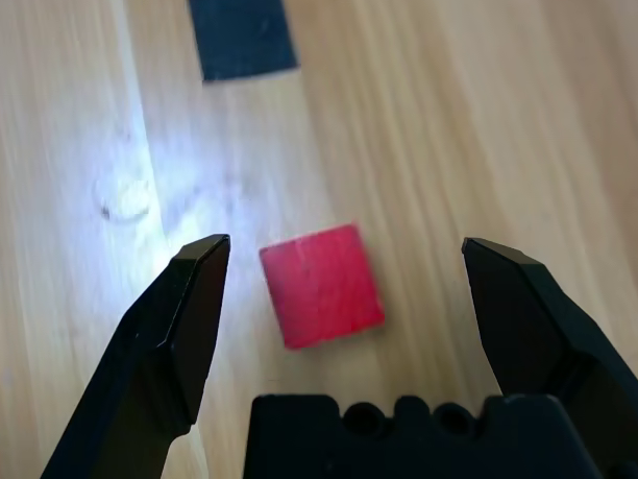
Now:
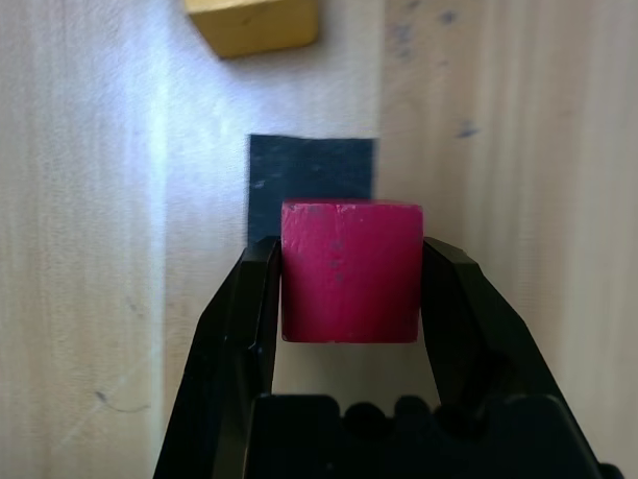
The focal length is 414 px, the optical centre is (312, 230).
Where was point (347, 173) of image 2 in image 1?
[264, 6]
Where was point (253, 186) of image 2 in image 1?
[197, 28]
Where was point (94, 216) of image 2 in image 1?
[79, 73]
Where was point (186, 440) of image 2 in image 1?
on the gripper
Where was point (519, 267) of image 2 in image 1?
[409, 41]
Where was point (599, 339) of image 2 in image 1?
[488, 78]
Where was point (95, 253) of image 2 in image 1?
[84, 98]
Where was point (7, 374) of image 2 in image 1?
[22, 206]
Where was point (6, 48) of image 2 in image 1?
out of view
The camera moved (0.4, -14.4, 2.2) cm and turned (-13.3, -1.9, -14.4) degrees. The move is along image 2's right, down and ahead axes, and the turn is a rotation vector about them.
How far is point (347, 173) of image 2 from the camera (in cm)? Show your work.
In image 1: (264, 6)
Lens distortion: small
Without the rotation = (264, 6) rotated by (13.3, 1.9, 14.4) degrees = (351, -142)
Shift in y = -142 - 173 = -315 px
Pixels from centre = -142 - 230 = -372 px
Depth = (focal length × move down - pixels from centre × move ahead) / shift = (414 × (-14.4) - (-372) × 2.2) / (-315) = (-5961.6 - (-818.4)) / (-315) = -5143.2 / (-315) = 16.3 cm
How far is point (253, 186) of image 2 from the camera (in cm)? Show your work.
In image 1: (197, 28)
Lens distortion: small
Without the rotation = (197, 28) rotated by (13.3, 1.9, 14.4) degrees = (269, -132)
Shift in y = -132 - 186 = -318 px
Pixels from centre = -132 - 230 = -362 px
Depth = (focal length × move down - pixels from centre × move ahead) / shift = (414 × (-14.4) - (-362) × 2.2) / (-318) = (-5961.6 - (-796.4)) / (-318) = -5165.2 / (-318) = 16.2 cm
